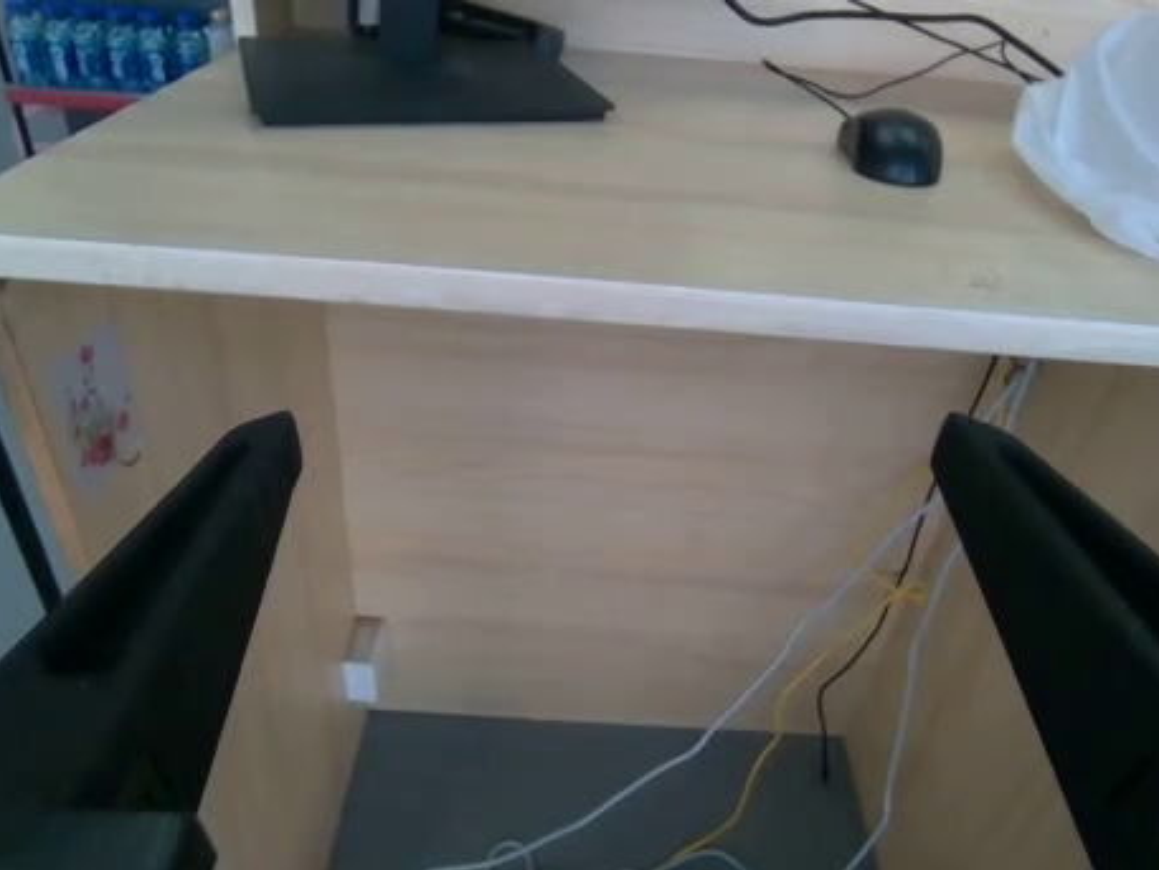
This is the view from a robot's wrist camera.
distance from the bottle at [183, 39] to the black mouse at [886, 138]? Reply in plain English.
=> The distance is about 1153 millimeters.
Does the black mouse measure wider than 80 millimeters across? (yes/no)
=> No.
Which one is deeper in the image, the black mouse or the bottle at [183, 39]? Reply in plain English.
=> Looks like the bottle.
